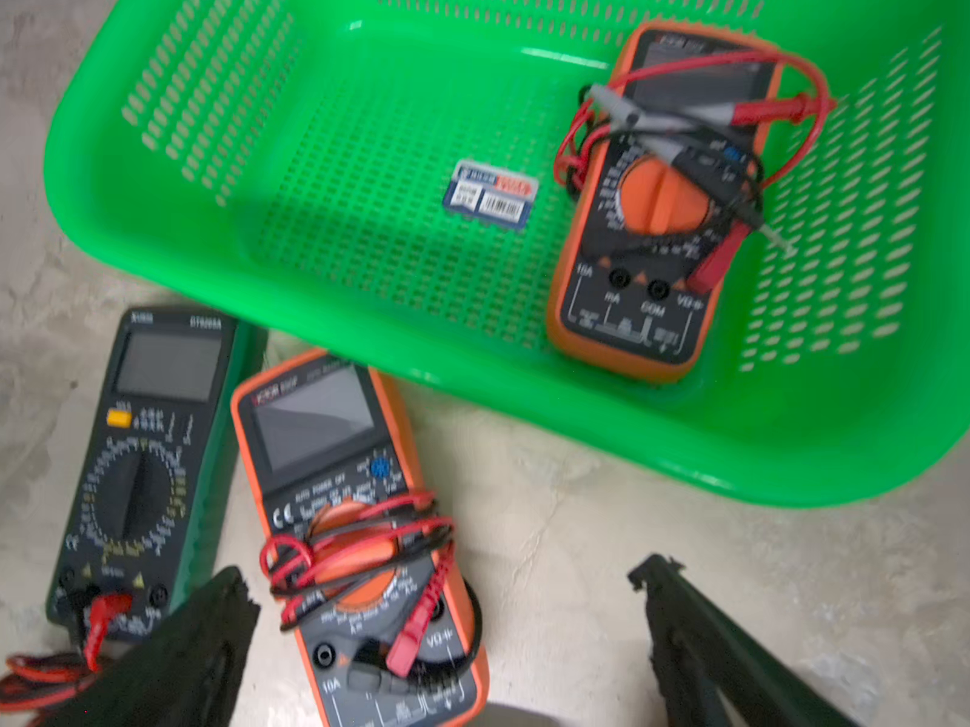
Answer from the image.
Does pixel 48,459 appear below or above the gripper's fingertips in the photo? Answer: above
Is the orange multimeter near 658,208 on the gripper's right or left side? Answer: right
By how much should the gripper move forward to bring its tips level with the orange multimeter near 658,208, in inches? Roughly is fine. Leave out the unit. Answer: 6
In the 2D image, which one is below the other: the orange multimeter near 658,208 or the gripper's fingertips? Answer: the gripper's fingertips
